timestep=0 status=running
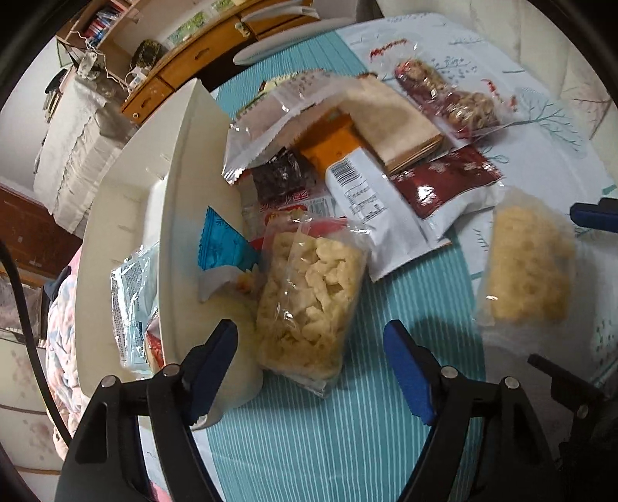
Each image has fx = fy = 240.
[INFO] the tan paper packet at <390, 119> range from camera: 16 cm
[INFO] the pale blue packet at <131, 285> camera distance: 22 cm
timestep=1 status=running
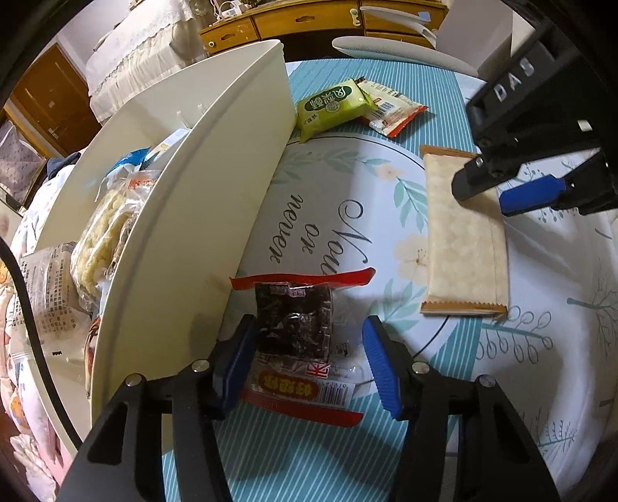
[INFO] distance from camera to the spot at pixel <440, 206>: 12 cm
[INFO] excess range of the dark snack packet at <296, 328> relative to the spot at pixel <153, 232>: 3 cm
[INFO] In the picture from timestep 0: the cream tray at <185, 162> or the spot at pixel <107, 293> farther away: The spot at pixel <107, 293>
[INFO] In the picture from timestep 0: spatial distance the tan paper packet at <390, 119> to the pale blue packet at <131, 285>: 31 cm
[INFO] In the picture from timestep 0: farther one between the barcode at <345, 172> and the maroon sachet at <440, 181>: The barcode
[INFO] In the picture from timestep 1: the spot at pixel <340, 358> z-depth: 12 cm
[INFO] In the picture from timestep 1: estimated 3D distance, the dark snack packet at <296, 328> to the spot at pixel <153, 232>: 7 cm
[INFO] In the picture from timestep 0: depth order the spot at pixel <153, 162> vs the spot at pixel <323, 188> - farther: The spot at pixel <153, 162>
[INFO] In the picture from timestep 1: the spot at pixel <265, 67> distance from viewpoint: 11 cm
